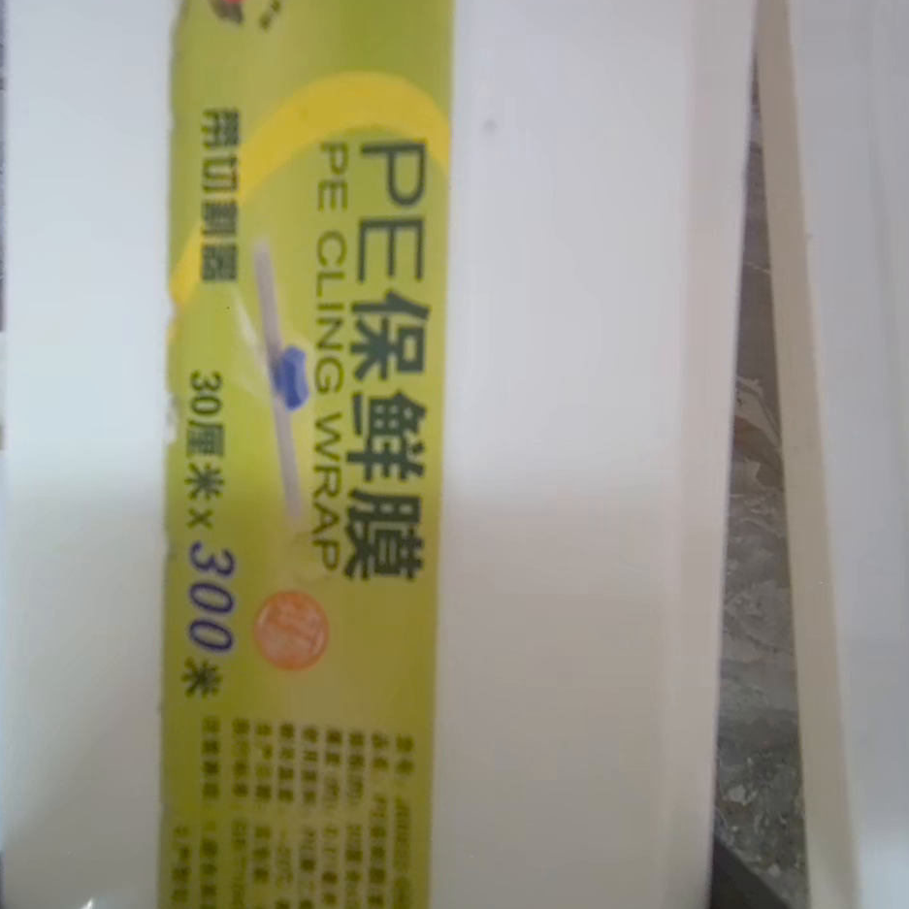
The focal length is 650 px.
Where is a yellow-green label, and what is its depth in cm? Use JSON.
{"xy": [314, 38], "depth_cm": 6.5}
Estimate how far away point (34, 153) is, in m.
0.07
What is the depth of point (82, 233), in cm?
6.9
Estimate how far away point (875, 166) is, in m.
0.12
